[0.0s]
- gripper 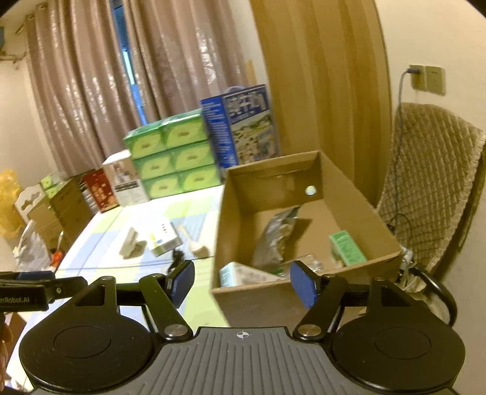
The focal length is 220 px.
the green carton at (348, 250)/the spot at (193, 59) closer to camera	the green carton at (348, 250)
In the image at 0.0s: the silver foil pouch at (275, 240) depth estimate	37 cm
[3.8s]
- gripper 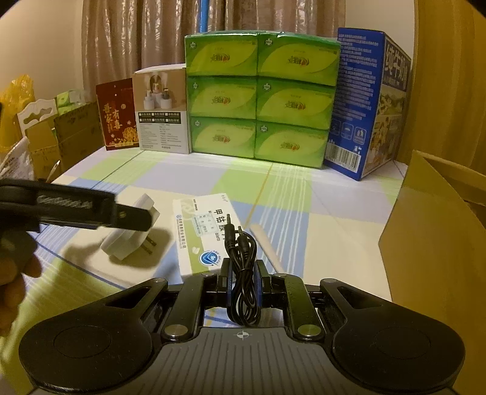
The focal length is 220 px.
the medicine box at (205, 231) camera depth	23 cm
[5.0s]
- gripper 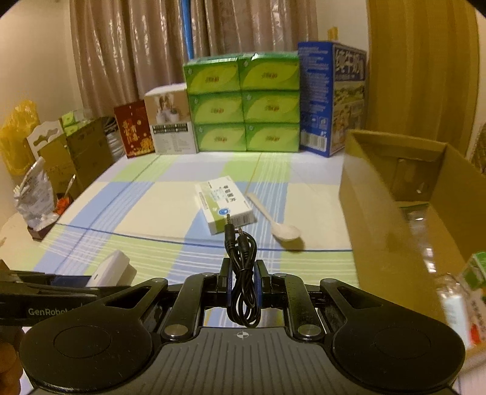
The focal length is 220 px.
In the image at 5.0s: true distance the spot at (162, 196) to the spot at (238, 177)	16 cm
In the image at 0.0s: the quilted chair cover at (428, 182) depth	54 cm
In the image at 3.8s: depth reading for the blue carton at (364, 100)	31 cm
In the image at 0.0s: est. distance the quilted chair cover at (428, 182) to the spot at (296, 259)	55 cm
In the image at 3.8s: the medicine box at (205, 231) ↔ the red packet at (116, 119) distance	39 cm
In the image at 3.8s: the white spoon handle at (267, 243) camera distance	26 cm
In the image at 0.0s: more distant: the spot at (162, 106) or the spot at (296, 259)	the spot at (162, 106)
